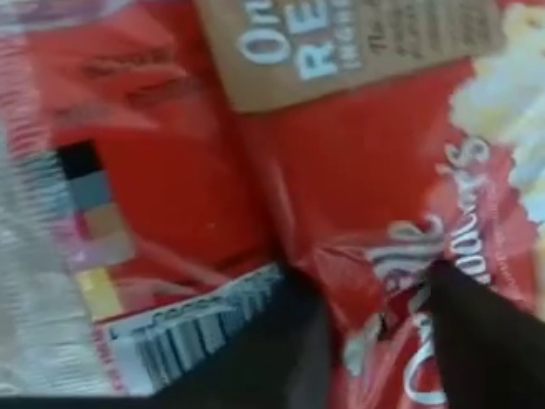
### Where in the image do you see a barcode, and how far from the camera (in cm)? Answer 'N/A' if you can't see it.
x=192, y=336, 9.1cm

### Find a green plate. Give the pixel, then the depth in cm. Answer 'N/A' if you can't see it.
N/A

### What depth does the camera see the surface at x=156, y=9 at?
7.6cm

